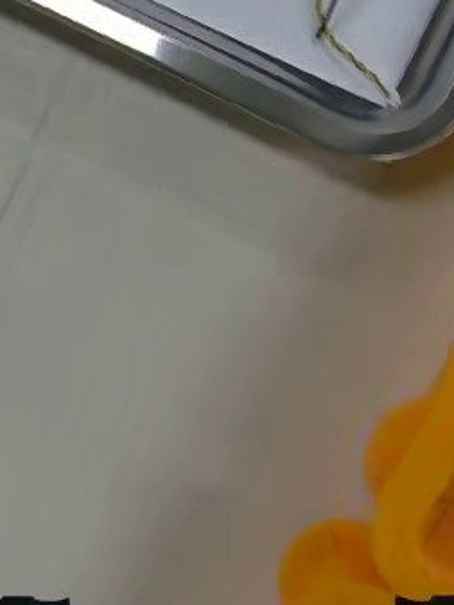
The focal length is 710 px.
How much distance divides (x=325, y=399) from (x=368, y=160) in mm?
97

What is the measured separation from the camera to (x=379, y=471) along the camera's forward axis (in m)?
0.285

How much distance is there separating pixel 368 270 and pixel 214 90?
0.092 metres

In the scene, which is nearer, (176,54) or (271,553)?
(176,54)

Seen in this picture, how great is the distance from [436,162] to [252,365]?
10.8 centimetres

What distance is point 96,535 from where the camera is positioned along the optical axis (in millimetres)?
301

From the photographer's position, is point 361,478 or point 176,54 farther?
point 361,478

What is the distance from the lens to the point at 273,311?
0.286 meters

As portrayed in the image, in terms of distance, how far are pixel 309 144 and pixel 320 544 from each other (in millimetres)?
161

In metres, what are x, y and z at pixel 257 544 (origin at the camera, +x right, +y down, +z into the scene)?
(0.013, 0.100, 0.298)

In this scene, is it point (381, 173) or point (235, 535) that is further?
point (235, 535)

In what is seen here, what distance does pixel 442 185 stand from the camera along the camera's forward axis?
0.275 m

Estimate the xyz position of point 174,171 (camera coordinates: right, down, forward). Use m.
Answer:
(-0.021, -0.053, 0.282)

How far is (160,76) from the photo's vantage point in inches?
10.96

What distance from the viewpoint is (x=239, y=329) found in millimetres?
285

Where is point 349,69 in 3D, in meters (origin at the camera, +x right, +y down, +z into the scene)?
(0.048, -0.091, 0.272)

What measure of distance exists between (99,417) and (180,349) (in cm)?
4.5

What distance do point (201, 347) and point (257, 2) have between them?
0.451 feet

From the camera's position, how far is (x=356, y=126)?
0.261 meters

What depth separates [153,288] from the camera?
0.286 metres

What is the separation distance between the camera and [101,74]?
280 mm
